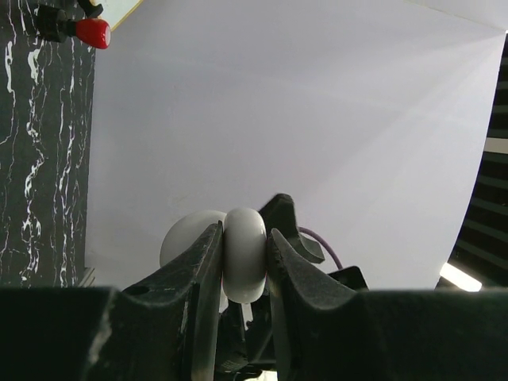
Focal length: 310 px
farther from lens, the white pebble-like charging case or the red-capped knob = the red-capped knob
